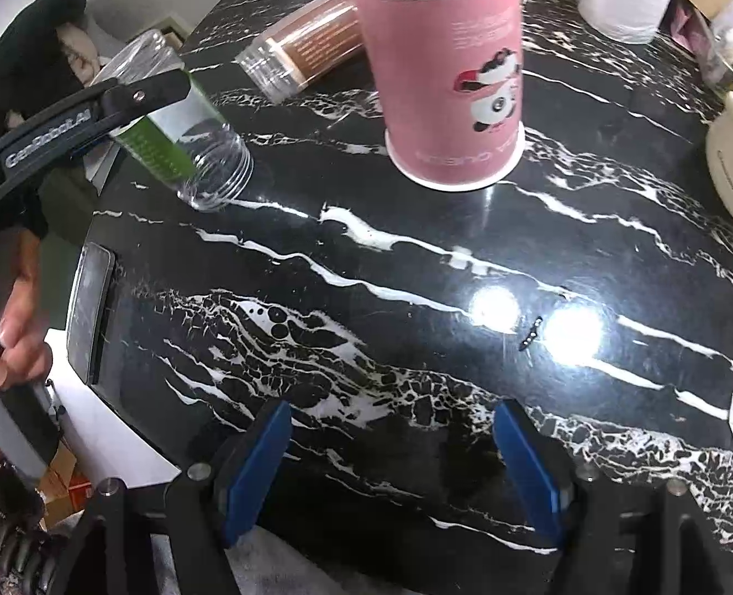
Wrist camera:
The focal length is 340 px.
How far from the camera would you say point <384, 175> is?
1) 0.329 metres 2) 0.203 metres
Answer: 2
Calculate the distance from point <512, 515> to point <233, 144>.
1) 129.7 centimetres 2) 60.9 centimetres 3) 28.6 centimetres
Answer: 3
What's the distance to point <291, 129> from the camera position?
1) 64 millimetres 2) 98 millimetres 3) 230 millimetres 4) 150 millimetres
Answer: 3
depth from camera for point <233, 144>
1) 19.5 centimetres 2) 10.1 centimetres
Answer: 1
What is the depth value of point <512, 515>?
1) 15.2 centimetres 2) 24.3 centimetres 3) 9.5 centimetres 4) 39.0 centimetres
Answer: 1
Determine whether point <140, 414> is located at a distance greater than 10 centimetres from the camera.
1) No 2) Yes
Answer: 2
